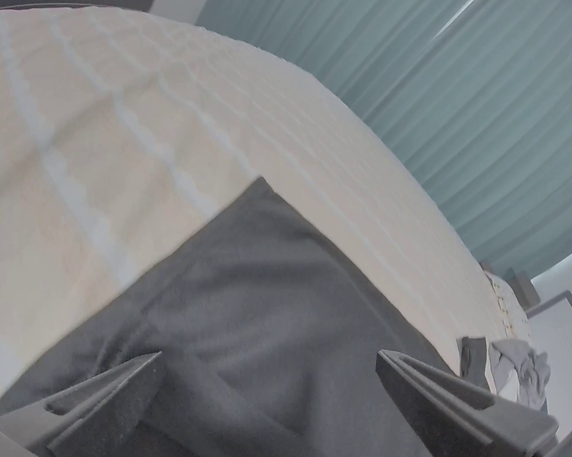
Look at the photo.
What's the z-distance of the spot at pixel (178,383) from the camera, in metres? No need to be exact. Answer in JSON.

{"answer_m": 0.09}

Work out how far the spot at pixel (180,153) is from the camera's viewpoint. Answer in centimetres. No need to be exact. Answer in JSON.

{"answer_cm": 18}

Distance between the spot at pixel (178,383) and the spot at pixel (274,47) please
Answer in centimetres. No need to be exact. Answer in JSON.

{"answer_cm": 188}

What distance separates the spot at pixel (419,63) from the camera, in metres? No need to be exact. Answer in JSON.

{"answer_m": 1.04}

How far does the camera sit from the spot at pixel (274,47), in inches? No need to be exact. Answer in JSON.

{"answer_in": 55}

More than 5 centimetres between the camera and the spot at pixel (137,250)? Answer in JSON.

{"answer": true}

